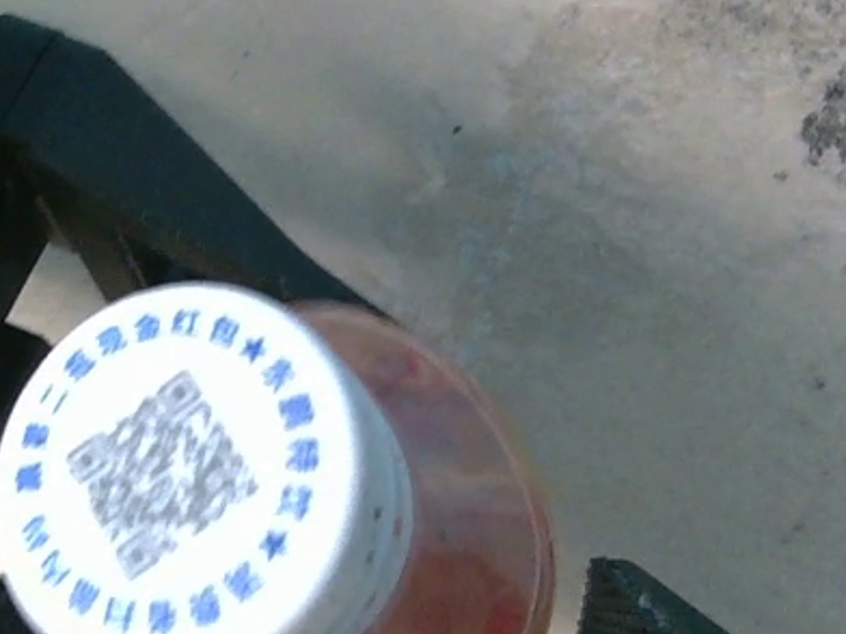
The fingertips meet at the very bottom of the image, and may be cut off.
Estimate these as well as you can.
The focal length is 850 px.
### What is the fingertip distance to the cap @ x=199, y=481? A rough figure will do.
4 cm.

